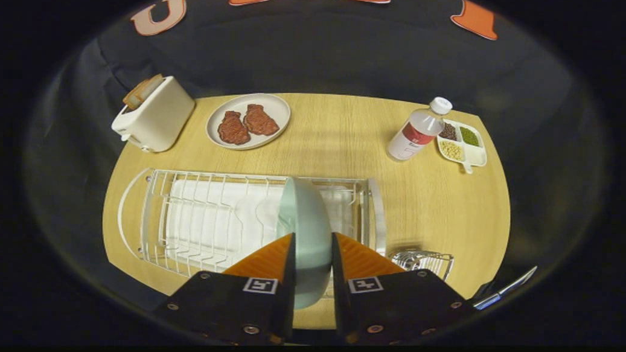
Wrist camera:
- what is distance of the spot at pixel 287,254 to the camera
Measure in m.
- About 0.111 metres from the camera.
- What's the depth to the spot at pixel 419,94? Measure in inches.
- 16.9 inches or so.
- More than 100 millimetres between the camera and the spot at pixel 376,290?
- no
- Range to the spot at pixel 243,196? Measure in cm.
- Maybe 34.7 centimetres.
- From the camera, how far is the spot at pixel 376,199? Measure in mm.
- 238 millimetres, roughly.
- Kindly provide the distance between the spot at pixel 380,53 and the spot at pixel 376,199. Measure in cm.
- Just about 35.9 centimetres.
